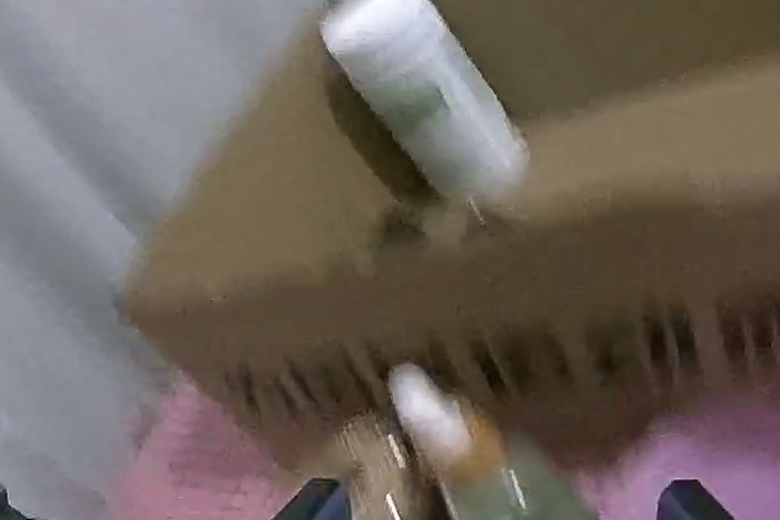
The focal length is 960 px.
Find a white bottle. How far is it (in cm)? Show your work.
Position in the image: (391, 40)
Edges: (383, 121), (471, 61)
Span in pixels = sqrt((471 - 383)**2 + (121 - 61)**2) = 107 px
Physical span ~ 5.0 cm
Depth = focal length * physical span / span in pixels = 960 * 5.0 / 107 = 44.9 cm
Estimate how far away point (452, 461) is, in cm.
25.6
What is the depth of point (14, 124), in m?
1.154
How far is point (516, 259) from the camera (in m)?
0.263
